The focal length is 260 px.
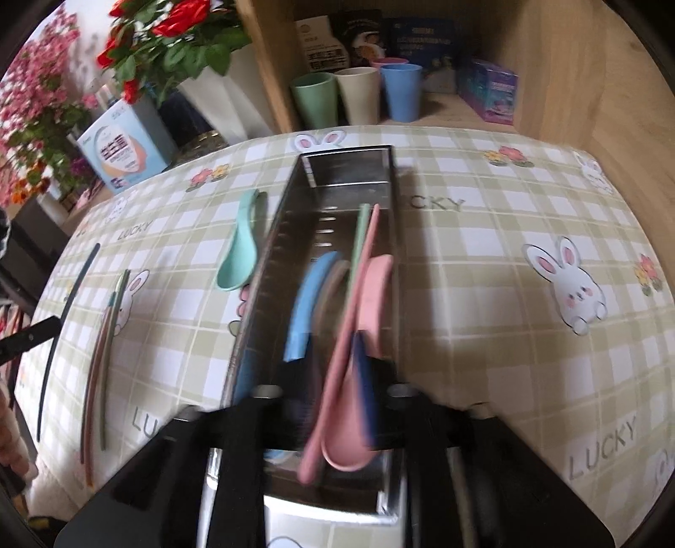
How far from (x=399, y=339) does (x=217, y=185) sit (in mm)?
324

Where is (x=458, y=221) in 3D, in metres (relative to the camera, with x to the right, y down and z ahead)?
(0.112, -0.052, 0.209)

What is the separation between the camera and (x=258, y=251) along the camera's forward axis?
0.23 m

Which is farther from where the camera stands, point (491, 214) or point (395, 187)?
point (491, 214)

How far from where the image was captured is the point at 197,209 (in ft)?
0.99

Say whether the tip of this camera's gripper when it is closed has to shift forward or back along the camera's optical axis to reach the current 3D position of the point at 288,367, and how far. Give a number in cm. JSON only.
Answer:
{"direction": "back", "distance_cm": 3.7}

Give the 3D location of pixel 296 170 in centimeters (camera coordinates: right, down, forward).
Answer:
(-3.4, -10.2, 22.9)

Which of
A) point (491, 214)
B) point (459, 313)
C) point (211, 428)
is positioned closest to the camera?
point (211, 428)

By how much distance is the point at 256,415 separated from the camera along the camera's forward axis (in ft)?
0.22

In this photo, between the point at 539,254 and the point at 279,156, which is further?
the point at 279,156

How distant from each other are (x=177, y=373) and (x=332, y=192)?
0.23 metres

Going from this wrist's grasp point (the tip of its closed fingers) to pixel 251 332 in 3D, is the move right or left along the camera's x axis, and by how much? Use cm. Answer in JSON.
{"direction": "left", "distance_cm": 4.9}

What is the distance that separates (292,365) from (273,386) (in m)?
0.01

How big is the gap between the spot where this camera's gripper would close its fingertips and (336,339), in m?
0.03

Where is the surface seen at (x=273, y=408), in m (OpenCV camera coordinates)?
(-0.018, 0.039, 0.071)

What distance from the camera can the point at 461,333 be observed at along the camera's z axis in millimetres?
155

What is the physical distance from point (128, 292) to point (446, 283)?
33.8 centimetres

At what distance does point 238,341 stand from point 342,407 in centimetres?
6.9

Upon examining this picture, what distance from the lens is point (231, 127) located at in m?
0.36

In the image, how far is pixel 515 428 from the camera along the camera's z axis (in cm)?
11.2

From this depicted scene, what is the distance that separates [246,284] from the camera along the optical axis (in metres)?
0.20

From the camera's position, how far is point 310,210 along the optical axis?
0.25m

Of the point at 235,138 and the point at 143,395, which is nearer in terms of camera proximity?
the point at 143,395

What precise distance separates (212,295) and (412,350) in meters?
0.17

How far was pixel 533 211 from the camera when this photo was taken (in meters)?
0.20

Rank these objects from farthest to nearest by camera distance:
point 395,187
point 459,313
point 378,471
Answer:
point 395,187 > point 459,313 > point 378,471

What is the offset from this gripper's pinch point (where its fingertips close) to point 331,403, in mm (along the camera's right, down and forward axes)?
(-2, 32, 5)
